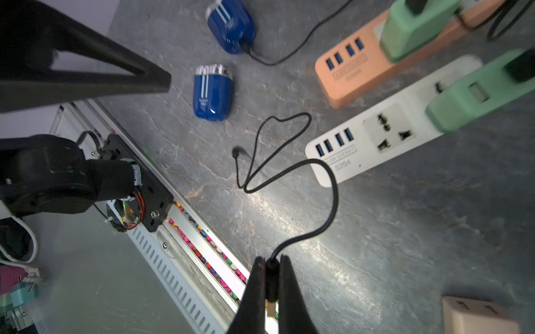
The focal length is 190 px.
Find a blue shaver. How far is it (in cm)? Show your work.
Pixel: (212, 88)
Edges: (193, 90), (231, 93)
Apparent size = sqrt((231 - 193)^2 + (93 - 90)^2) = 38 px
Physical size ≈ 5.2 cm
Depth = focal length * physical size / apparent size = 190 * 5.2 / 38 = 26.0 cm
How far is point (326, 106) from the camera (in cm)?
22.7
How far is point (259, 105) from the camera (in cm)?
26.0
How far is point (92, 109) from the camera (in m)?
0.41
